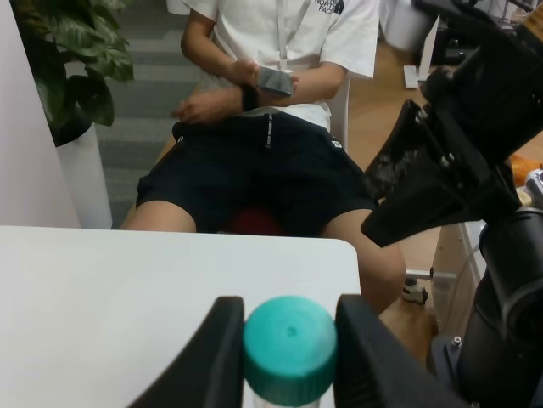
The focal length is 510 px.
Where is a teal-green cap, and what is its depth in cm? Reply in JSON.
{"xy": [289, 333], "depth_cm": 10.7}
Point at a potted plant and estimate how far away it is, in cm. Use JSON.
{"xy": [63, 31], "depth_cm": 138.5}
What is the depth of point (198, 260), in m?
0.66
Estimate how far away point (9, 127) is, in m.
1.07
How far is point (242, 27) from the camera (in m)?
1.33
